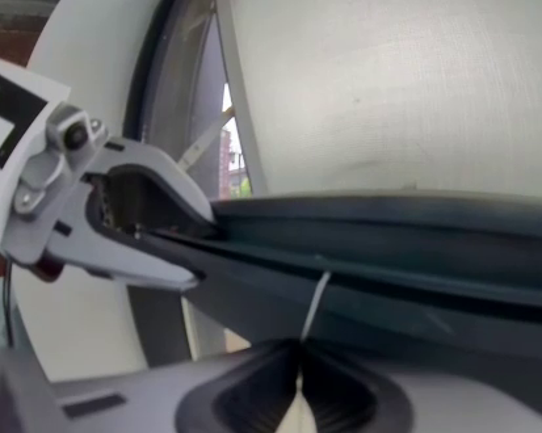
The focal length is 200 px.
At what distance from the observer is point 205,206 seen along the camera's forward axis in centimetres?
15.2

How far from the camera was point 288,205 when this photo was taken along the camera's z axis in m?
0.12

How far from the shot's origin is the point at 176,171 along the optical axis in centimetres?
15.3

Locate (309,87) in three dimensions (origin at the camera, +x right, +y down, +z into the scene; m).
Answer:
(0.075, -0.283, 0.393)

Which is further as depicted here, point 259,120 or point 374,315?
point 259,120

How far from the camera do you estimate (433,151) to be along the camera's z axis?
270 mm

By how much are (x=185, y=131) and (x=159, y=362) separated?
0.58 metres

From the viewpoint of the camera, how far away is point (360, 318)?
0.292 ft

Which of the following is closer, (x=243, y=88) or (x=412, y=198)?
(x=412, y=198)

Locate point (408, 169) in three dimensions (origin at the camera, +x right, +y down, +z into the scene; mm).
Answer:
(247, -92, 308)

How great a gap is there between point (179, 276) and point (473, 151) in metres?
0.43

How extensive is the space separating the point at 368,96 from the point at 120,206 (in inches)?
16.15

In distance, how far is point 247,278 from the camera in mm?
135

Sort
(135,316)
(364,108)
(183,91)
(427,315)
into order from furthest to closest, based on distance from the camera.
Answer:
(183,91) → (135,316) → (364,108) → (427,315)

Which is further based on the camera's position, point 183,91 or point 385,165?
point 183,91

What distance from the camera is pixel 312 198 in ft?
0.37

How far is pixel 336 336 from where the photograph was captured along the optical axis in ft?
0.31

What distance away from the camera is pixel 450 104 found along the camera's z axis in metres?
0.23

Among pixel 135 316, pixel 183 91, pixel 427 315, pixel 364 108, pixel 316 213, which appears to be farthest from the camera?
pixel 183 91

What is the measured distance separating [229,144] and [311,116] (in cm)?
23.9

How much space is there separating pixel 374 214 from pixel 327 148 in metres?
0.36

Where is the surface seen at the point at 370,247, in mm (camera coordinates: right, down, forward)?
(51, 15, 93)

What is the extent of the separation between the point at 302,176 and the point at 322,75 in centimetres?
23.1
